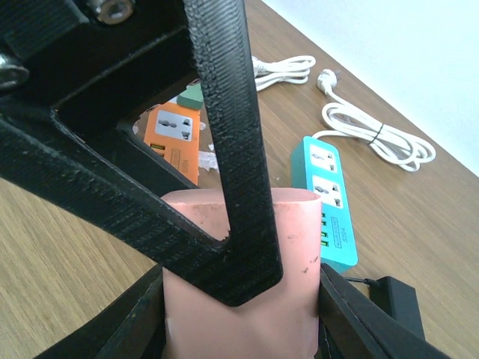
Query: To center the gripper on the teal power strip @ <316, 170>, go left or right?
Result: right
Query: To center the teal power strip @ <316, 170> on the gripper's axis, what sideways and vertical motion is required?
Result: 3.2 in right, 2.3 in down
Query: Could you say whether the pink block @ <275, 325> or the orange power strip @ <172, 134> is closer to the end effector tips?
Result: the pink block
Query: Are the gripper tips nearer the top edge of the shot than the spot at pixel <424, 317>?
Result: yes
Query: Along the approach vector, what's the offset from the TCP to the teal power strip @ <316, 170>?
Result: 8.6 in
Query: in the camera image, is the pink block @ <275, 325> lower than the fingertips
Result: yes
